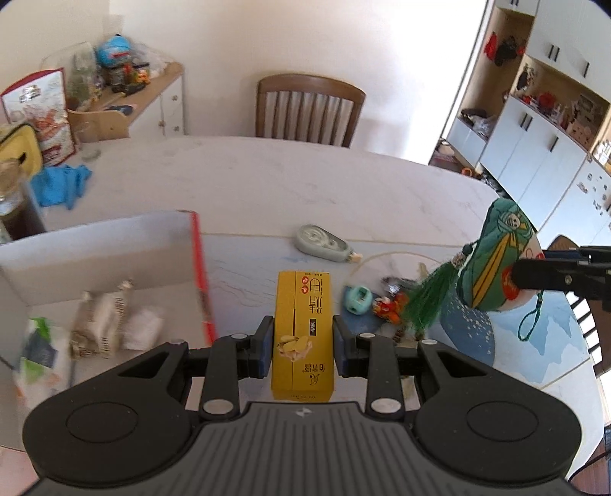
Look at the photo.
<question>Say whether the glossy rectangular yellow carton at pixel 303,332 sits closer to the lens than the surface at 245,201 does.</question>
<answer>yes</answer>
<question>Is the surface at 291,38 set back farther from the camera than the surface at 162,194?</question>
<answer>yes</answer>
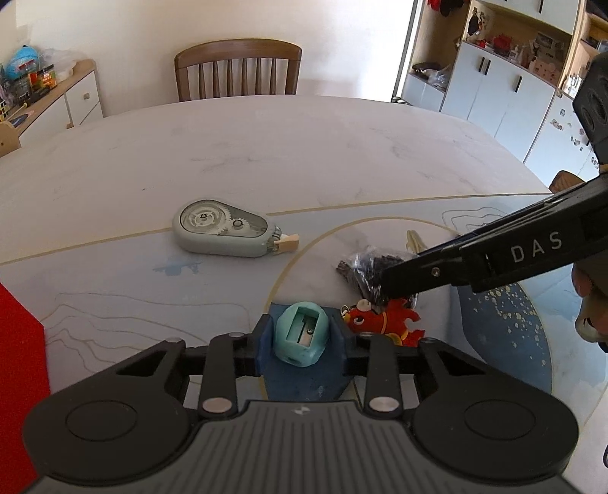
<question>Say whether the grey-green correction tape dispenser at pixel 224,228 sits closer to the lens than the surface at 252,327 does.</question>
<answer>no</answer>
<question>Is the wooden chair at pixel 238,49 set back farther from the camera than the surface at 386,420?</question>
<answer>yes</answer>
